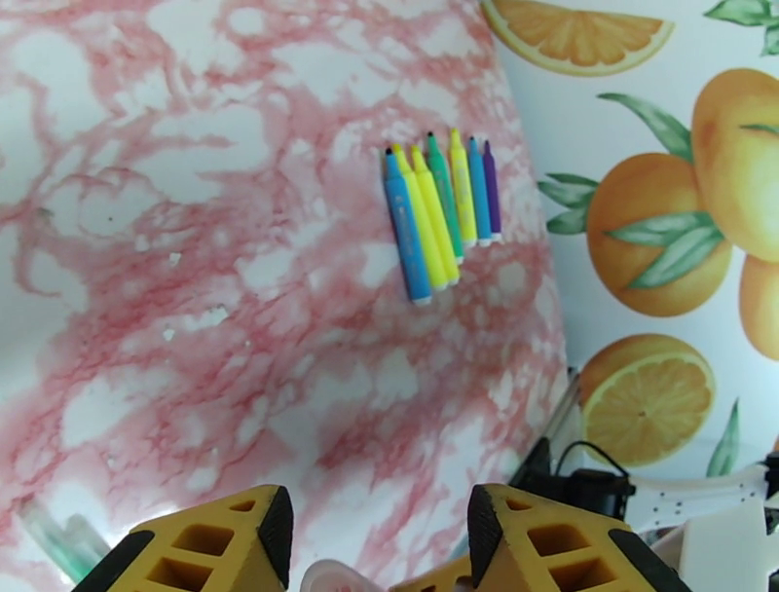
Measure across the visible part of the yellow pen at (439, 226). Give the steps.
Physical size ≈ 12.2 cm
Edge pixels: (415, 145), (457, 283)
Size in pixels = √((457 - 415)² + (283 - 145)²) = 144 px
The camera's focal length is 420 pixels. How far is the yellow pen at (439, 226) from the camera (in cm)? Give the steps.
Distance = focal length · physical size / size in pixels = 420 · 12.2 / 144 = 35.6 cm
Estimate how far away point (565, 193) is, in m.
0.62
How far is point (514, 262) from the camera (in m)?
0.48
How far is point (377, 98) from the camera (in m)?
0.31
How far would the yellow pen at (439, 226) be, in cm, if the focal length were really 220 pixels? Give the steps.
Distance = focal length · physical size / size in pixels = 220 · 12.2 / 144 = 18.6 cm
